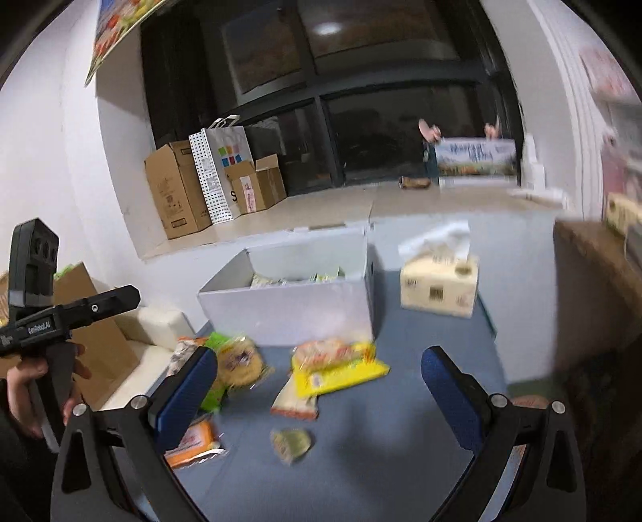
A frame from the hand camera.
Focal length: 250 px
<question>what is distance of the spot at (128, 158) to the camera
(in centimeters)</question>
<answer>~72.8 centimeters</answer>
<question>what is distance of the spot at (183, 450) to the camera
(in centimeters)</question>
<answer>~23.0 centimeters</answer>
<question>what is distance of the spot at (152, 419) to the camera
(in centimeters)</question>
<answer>~5.7 centimeters</answer>
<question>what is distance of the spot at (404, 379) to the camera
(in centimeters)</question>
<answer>~29.4 centimeters</answer>
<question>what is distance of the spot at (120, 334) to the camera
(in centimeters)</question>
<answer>~73.6 centimeters</answer>
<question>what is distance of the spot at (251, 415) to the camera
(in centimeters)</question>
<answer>~29.2 centimeters</answer>
